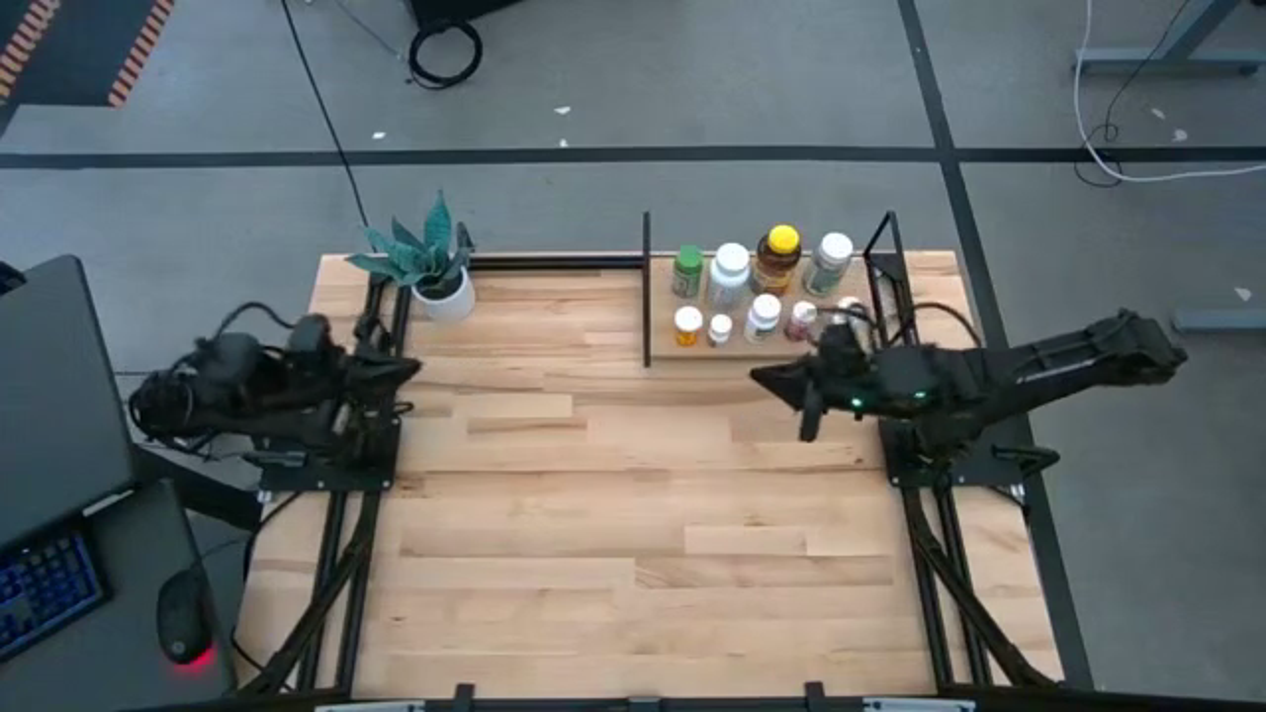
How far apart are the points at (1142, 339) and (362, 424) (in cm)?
103.9
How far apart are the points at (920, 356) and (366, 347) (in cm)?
62.8
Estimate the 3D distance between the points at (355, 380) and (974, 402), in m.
0.70
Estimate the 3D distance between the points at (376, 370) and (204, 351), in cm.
18.0
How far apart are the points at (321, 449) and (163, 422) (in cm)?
22.0
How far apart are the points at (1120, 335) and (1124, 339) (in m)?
0.006
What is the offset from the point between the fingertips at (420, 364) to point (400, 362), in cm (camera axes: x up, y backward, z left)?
0.2, -0.1, 2.4
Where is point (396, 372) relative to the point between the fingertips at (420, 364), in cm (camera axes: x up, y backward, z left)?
-0.9, 0.8, 2.5
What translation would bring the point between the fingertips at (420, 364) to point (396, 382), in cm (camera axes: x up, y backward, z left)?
-2.1, 0.0, 2.8
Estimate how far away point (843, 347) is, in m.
0.73
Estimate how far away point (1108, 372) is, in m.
0.78
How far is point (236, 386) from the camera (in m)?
0.69
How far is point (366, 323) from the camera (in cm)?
77.0
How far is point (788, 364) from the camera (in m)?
0.82
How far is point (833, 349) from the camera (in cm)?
73.0
